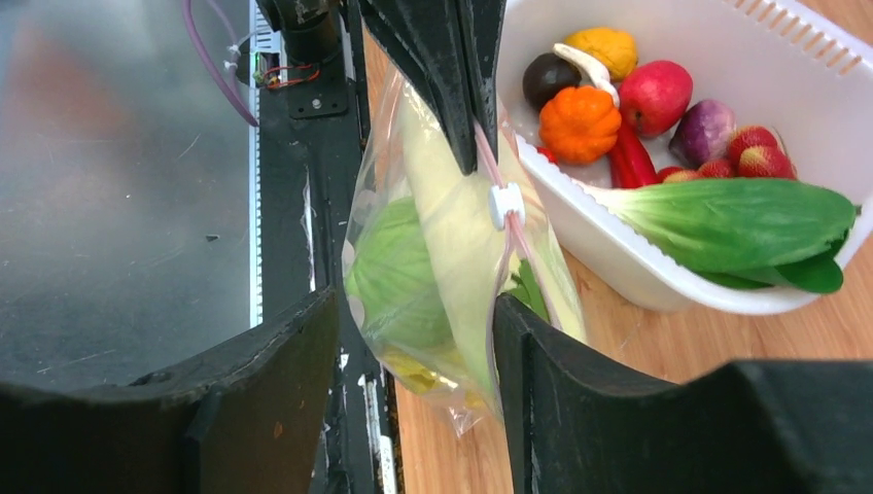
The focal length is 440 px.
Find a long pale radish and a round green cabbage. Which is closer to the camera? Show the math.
Long pale radish: at (453, 237), depth ≈ 18.8 cm
Round green cabbage: at (396, 273), depth ≈ 25.2 cm
Depths: 18.8 < 25.2
Closer: long pale radish
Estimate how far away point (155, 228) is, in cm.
48.0
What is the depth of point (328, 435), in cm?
41.0
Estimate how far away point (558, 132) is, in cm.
45.7
